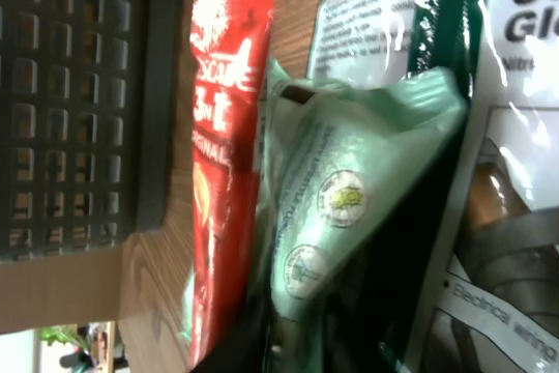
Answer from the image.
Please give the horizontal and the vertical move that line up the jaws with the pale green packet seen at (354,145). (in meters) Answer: right by 0.013 metres, up by 0.049 metres
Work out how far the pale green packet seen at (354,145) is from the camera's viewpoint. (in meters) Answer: 0.072 metres
